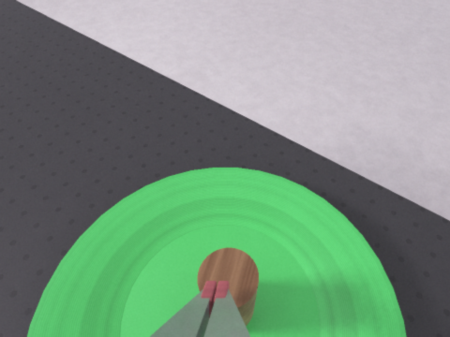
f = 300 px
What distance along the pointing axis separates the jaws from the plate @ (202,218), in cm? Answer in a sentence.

Counting only the direction the gripper points, the plate @ (202,218) is ahead of the jaw tips by 9.5 cm.

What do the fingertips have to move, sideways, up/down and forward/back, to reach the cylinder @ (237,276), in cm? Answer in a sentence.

The arm brings its fingertips to the cylinder @ (237,276) by translating the gripper 0.9 cm right, 0.1 cm up and 1.3 cm forward.

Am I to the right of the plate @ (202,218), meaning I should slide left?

Yes

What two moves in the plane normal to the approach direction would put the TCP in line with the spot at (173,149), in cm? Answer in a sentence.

For a straight-on approach to the spot at (173,149), shift the end effector 5.9 cm left and 8.0 cm up.

